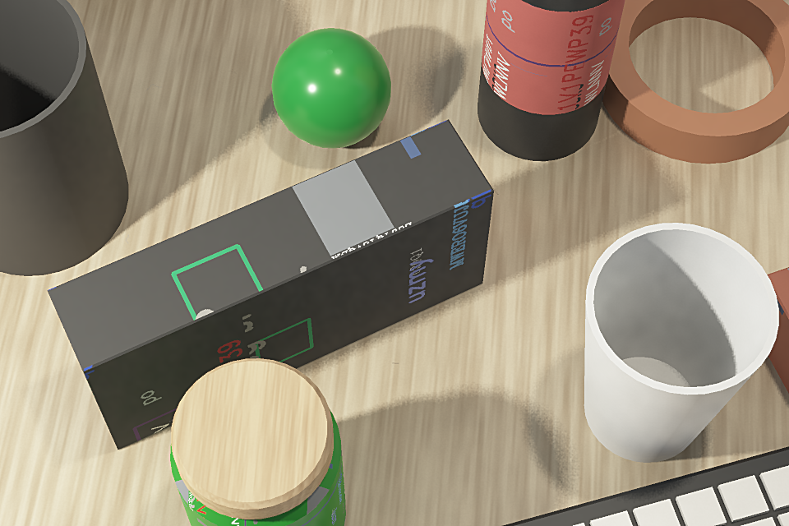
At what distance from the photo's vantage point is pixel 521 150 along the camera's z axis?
70.6cm

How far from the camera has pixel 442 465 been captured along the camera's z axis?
63.6cm

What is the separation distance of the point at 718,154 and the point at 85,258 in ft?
1.000

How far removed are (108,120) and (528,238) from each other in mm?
201

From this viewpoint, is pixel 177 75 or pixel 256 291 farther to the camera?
pixel 177 75

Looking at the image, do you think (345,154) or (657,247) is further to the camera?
(345,154)

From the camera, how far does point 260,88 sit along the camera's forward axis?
73.1cm

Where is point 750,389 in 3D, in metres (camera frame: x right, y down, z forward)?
(0.159, 0.057, 0.654)

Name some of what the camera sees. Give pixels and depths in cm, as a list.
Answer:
- box (280, 277): 58.5 cm

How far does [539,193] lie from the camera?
702 millimetres

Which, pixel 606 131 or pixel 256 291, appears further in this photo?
pixel 606 131

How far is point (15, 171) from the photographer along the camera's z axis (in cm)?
60.4

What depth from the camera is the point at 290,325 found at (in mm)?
619

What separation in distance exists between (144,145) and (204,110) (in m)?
0.035

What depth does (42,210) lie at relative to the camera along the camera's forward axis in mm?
635

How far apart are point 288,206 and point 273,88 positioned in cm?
10.7

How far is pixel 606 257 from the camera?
572mm

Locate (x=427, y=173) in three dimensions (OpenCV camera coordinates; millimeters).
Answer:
(14, -37, 609)
